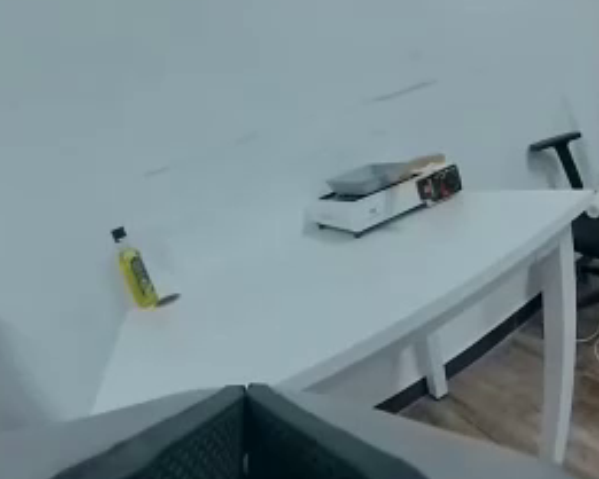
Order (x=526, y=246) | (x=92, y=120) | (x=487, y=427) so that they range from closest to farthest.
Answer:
(x=526, y=246)
(x=92, y=120)
(x=487, y=427)

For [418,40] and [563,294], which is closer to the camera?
[563,294]

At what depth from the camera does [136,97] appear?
82.4cm

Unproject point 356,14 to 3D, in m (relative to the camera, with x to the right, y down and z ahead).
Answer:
(0.206, -0.736, 1.024)

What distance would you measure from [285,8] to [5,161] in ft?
3.05

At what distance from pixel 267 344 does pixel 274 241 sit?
0.54 metres

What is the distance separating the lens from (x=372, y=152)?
1089mm

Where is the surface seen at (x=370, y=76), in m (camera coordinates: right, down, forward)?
(0.240, -0.523, 1.061)

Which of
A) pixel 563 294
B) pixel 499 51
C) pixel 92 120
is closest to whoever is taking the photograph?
pixel 563 294

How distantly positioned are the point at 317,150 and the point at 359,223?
0.33 m

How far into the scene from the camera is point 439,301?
0.46 meters

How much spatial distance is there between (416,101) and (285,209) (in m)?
0.60

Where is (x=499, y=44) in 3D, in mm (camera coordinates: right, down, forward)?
(853, -792, 1253)

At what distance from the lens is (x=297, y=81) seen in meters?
0.98

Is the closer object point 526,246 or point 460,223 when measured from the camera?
point 526,246

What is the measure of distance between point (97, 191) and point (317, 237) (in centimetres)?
60.6

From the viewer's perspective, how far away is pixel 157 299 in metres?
0.83

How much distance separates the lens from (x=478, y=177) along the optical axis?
4.139ft

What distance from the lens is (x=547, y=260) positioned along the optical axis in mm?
639

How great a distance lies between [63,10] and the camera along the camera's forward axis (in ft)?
2.33

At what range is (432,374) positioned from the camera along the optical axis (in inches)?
49.18

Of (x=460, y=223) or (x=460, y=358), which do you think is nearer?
(x=460, y=223)

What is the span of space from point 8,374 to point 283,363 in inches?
36.11
